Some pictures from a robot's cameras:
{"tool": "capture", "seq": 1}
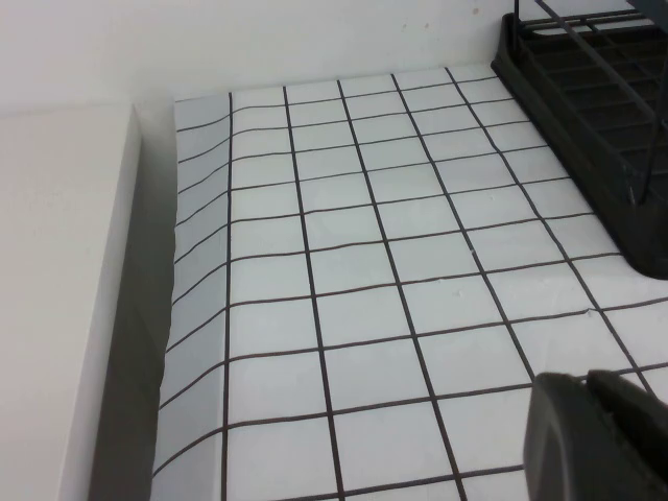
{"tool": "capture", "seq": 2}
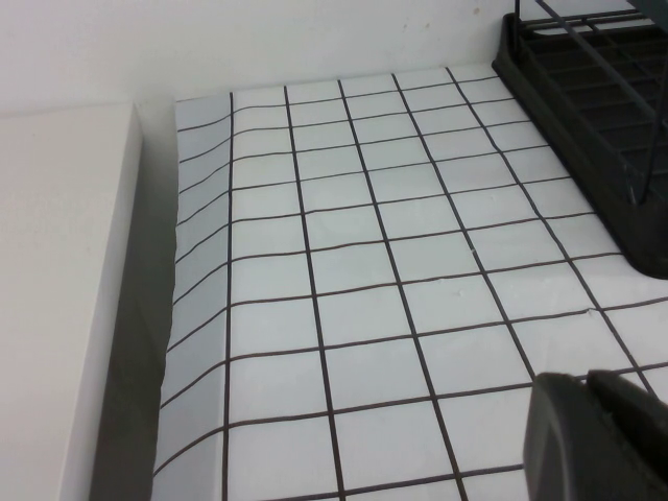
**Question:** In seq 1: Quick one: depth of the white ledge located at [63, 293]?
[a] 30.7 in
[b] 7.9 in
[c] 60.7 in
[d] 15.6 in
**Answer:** [d] 15.6 in

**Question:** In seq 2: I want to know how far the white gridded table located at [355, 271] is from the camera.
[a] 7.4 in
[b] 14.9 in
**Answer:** [b] 14.9 in

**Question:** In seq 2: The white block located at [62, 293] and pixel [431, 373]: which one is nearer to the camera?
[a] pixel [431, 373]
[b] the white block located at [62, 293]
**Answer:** [a] pixel [431, 373]

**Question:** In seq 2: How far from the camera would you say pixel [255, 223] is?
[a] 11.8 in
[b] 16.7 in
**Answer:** [b] 16.7 in

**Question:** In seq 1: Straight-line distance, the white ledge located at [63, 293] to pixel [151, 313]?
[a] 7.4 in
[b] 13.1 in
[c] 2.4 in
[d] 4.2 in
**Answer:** [b] 13.1 in

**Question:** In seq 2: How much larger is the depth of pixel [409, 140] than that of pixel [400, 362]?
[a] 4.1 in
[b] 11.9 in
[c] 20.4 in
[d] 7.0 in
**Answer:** [d] 7.0 in

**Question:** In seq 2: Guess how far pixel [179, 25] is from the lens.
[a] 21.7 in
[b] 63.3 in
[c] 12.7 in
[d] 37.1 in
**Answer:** [a] 21.7 in

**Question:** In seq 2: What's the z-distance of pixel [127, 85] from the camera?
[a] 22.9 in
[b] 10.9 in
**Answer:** [a] 22.9 in

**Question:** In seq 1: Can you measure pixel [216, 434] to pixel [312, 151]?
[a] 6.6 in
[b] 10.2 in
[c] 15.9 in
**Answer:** [b] 10.2 in

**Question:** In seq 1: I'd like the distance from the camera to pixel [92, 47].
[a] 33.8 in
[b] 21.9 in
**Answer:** [b] 21.9 in

